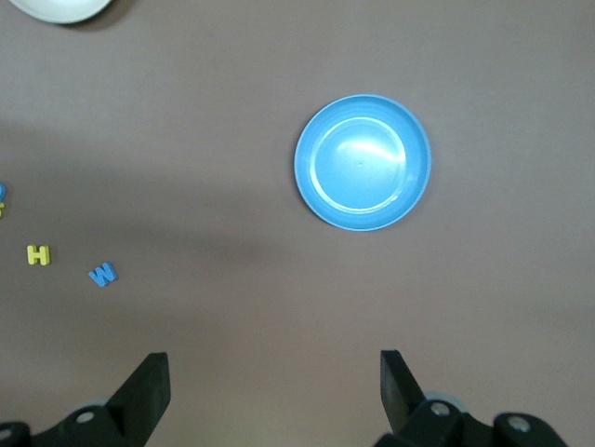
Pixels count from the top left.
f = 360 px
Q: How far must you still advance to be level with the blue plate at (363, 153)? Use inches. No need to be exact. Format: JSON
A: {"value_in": 16}
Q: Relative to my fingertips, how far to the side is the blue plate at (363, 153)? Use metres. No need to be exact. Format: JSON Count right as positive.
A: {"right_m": 0.11}
